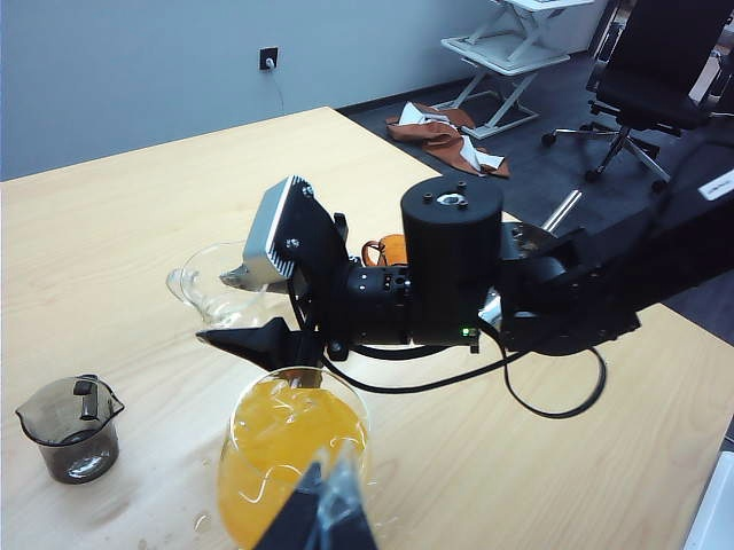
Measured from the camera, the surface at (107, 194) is 0.671 metres away.
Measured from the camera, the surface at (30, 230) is 0.592 metres away.
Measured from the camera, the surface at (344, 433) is 0.257 metres away.
